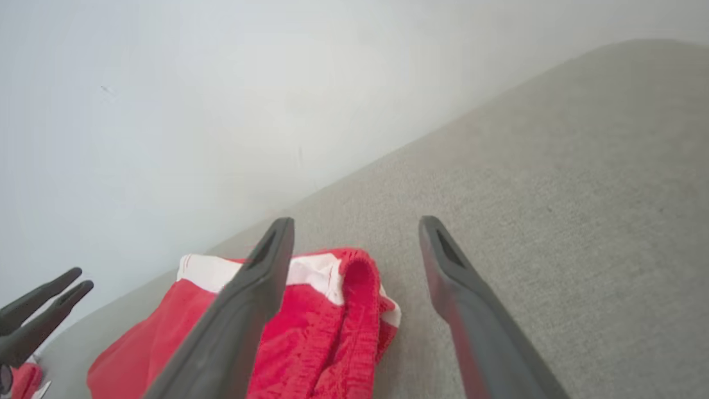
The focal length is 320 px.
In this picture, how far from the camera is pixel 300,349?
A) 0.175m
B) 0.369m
A)
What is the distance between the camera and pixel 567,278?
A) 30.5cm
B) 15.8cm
B)
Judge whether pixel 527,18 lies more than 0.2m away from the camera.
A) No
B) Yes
B)
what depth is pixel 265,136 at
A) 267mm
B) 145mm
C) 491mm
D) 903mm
C)
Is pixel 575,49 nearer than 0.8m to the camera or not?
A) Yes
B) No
A)
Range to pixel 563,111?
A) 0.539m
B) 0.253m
B)
